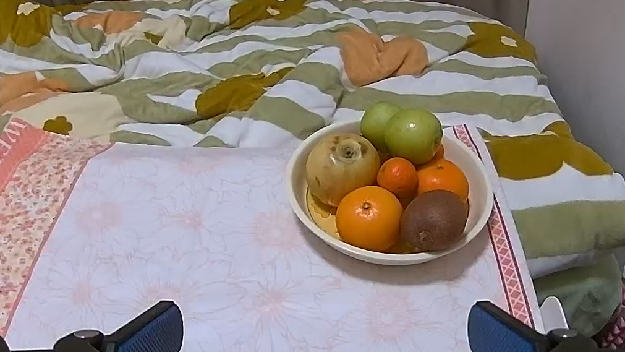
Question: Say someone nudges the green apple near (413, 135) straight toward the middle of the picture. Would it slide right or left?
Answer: left

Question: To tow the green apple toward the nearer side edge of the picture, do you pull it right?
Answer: yes

